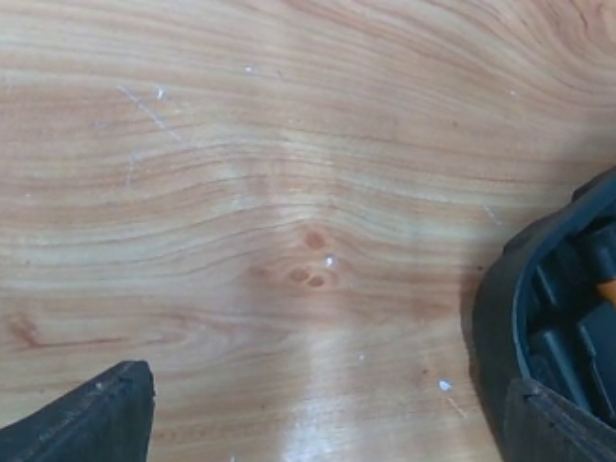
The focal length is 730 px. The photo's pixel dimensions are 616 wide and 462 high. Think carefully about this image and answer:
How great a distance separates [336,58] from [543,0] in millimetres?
82

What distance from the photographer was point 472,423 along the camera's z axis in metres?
0.214

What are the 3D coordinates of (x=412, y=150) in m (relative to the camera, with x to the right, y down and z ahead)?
(0.031, -0.024, 0.220)

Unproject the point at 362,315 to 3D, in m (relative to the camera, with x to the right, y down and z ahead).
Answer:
(0.015, 0.024, 0.206)

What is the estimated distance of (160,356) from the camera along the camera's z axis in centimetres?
18.4

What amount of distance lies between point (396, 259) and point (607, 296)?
0.209 feet

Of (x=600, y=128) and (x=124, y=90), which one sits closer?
(x=124, y=90)

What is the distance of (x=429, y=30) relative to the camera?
229 millimetres

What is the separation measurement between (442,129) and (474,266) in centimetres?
4.3

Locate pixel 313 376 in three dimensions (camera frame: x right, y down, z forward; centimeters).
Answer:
(0.2, 4.0, 19.8)

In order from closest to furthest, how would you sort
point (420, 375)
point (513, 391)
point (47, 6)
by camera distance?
1. point (513, 391)
2. point (47, 6)
3. point (420, 375)

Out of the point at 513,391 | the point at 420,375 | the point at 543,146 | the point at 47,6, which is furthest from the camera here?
the point at 543,146

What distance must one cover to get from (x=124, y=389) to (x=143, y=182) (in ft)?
0.239

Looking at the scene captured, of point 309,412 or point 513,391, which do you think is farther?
point 309,412

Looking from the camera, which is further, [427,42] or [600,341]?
[427,42]

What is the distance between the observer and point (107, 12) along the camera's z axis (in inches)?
7.56

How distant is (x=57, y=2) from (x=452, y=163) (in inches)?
4.64

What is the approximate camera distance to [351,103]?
0.215 meters

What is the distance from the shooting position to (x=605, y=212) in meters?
0.223

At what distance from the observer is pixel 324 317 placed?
0.662 feet

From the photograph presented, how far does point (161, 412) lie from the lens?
182mm

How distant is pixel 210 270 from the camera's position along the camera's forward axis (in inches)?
7.56

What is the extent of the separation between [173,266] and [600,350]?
12.3 cm
